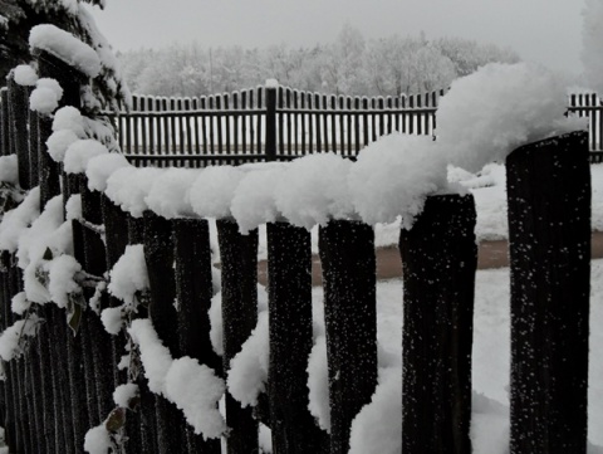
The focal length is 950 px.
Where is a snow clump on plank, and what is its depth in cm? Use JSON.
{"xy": [501, 113], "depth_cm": 118.9}
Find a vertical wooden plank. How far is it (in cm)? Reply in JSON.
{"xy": [549, 292], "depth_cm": 121.0}
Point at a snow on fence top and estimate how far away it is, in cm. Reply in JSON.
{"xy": [65, 48], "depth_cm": 233.1}
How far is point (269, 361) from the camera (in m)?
1.625
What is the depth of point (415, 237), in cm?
130.8
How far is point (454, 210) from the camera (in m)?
1.277
